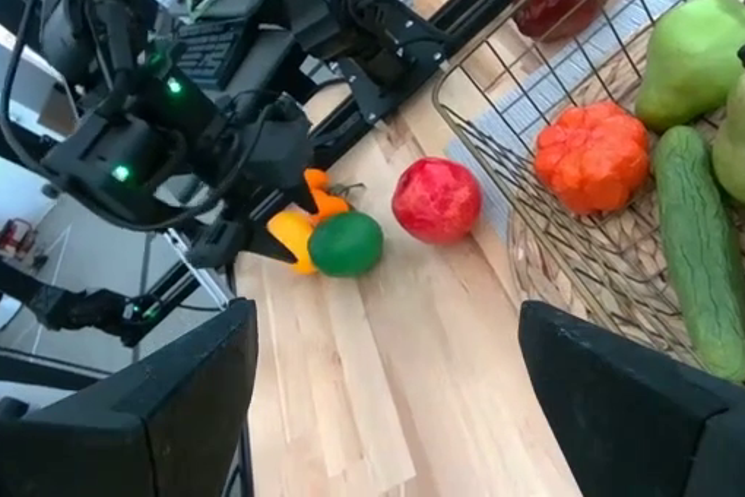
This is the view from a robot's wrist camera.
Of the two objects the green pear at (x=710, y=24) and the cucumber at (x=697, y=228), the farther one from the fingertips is the green pear.
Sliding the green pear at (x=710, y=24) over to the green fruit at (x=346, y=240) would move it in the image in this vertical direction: down.
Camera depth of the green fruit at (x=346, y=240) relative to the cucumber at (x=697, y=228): farther.
